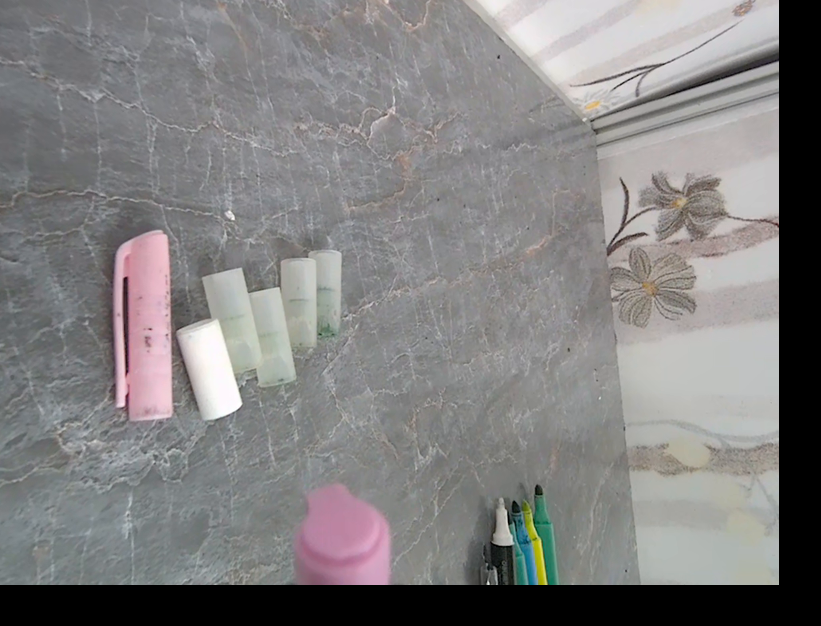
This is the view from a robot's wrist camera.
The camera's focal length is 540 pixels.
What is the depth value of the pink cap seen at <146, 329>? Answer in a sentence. The pink cap seen at <146, 329> sits about 17.0 centimeters away.
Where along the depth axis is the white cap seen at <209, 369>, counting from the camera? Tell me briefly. Roughly 18.5 centimeters from the viewpoint.
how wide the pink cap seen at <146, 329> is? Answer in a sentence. It's about 1.8 centimeters across.
